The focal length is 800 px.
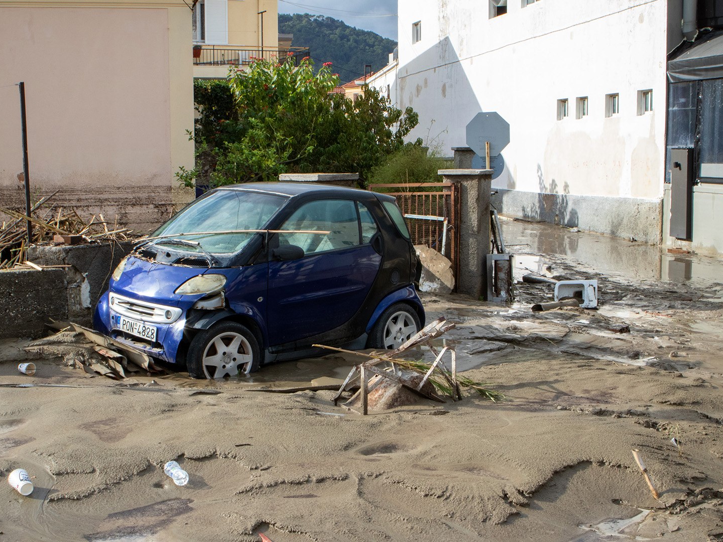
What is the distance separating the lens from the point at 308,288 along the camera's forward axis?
6986mm

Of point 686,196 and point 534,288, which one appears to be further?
point 686,196

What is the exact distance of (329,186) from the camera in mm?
7623

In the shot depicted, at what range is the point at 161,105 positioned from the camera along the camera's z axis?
14.0m

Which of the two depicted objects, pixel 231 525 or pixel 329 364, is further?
pixel 329 364

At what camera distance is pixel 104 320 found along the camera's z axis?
22.8ft

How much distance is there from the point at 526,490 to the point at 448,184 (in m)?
7.50

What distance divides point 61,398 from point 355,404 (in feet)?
6.59

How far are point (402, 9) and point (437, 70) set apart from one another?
535 cm

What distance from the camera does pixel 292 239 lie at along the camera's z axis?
277 inches

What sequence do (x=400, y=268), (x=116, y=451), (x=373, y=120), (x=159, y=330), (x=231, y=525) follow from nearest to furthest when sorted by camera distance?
(x=231, y=525) → (x=116, y=451) → (x=159, y=330) → (x=400, y=268) → (x=373, y=120)

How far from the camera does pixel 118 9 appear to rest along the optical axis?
13575 millimetres

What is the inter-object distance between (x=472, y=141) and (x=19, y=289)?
10001 millimetres

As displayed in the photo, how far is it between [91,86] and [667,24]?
39.8 feet

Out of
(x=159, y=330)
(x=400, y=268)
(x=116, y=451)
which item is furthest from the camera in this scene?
(x=400, y=268)

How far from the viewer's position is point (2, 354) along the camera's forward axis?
672cm

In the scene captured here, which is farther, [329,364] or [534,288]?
[534,288]

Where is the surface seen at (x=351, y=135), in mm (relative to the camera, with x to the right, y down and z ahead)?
(-190, -2471, 14577)

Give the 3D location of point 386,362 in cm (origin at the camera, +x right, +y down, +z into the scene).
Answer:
(21, 78, 681)

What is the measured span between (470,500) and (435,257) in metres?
7.43

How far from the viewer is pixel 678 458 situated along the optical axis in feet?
15.5

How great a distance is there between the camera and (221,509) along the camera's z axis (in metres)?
3.74

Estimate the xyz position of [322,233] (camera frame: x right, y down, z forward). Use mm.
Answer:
(-347, -332, 7105)
